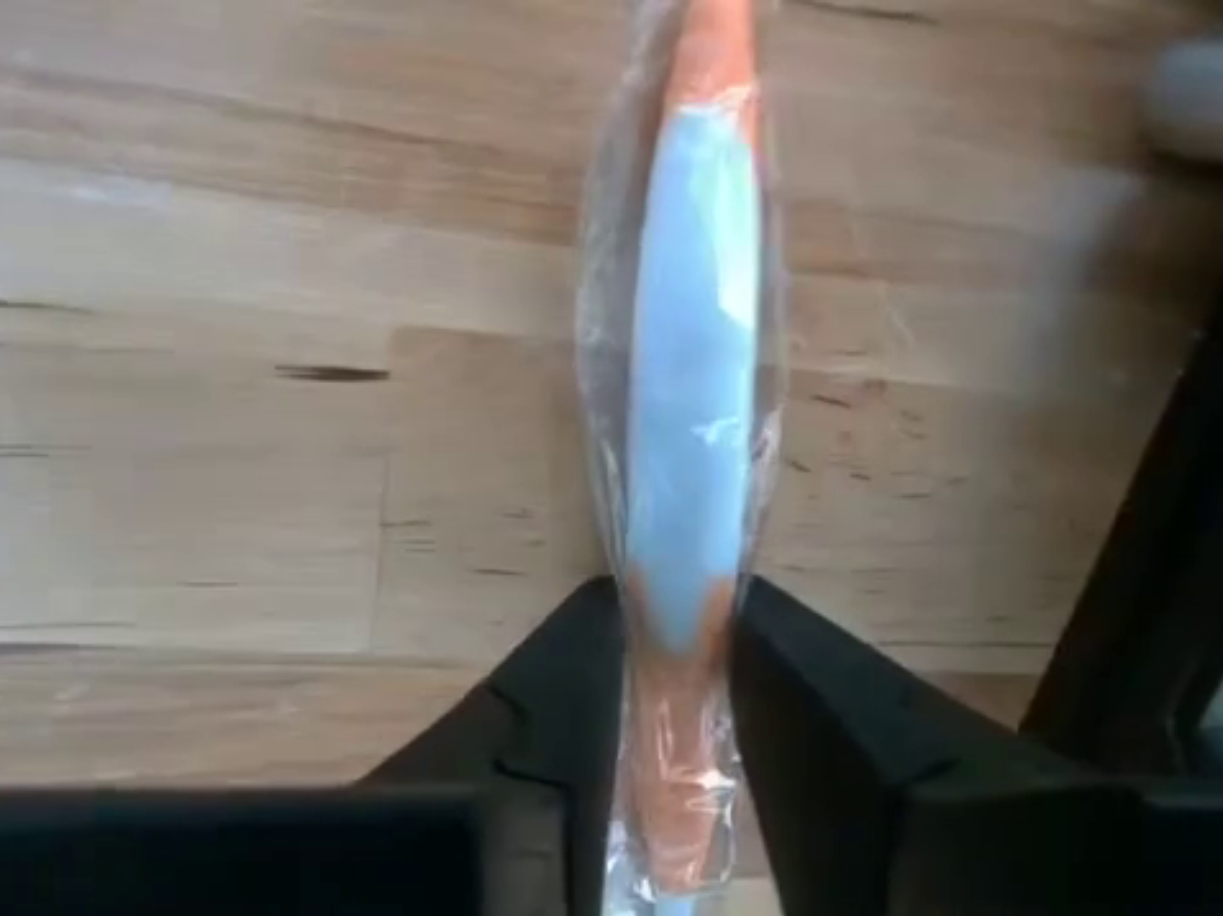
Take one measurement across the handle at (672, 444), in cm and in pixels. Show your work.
True size: about 1.3 cm
Edge pixels: (630, 442), (750, 448)
Size in pixels = sqrt((750 - 630)^2 + (448 - 442)^2) = 120 px
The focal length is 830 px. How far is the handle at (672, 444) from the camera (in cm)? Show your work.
Distance from the camera = focal length * true size / size in pixels = 830 * 1.3 / 120 = 9.0 cm
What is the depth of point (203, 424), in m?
0.09
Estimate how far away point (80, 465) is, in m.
0.09
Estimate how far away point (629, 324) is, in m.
0.09
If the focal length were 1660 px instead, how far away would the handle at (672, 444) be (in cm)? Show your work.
Distance from the camera = focal length * true size / size in pixels = 1660 * 1.3 / 120 = 18.0 cm
